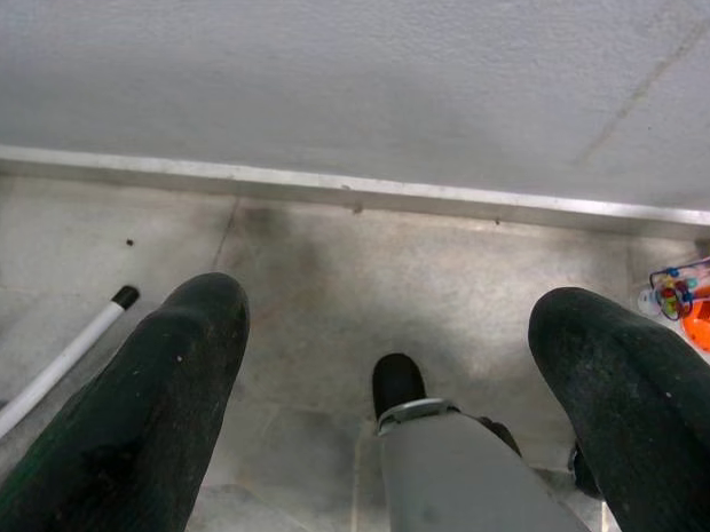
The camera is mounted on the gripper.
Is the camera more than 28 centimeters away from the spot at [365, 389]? Yes.
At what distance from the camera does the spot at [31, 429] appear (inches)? Approx. 25.1 inches.
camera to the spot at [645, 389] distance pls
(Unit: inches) Approx. 2.6 inches.
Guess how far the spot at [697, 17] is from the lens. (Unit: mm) Approx. 232 millimeters.
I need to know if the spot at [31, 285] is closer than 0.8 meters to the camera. Yes.
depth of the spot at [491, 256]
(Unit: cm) Approx. 62.9 centimeters.
